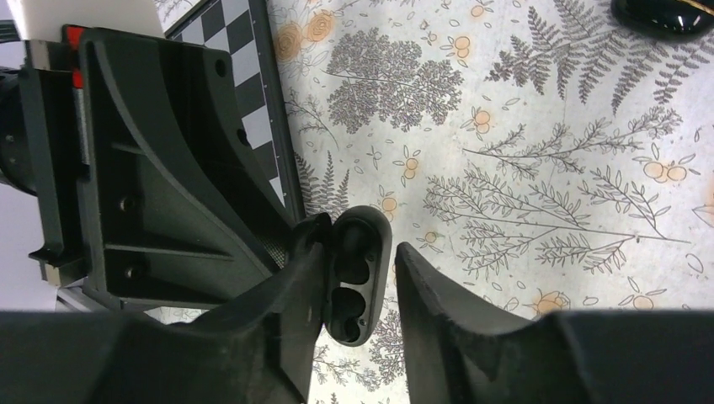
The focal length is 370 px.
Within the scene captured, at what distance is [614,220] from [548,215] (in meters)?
0.035

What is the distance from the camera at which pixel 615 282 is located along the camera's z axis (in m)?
0.214

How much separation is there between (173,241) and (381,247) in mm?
83

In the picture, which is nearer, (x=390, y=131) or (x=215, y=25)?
(x=390, y=131)

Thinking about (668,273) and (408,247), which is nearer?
(408,247)

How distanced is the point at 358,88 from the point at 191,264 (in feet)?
0.714

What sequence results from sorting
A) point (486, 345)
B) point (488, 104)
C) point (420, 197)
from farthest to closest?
point (420, 197)
point (488, 104)
point (486, 345)

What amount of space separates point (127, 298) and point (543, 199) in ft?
0.771

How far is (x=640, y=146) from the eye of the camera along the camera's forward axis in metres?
0.211

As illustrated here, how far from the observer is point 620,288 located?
21.2 centimetres

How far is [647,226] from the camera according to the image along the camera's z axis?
0.207 meters

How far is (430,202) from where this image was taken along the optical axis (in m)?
0.275

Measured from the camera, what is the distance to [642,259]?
0.682 ft

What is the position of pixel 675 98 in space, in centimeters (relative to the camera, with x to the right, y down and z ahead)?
(17.8, -6.1, 20.4)

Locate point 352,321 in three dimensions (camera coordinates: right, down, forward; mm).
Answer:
(-4, 51, 162)

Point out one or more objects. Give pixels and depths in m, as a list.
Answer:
- case (357, 279): 0.154 m

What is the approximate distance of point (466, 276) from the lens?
25.9 centimetres

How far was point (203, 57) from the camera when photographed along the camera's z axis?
15.4 centimetres
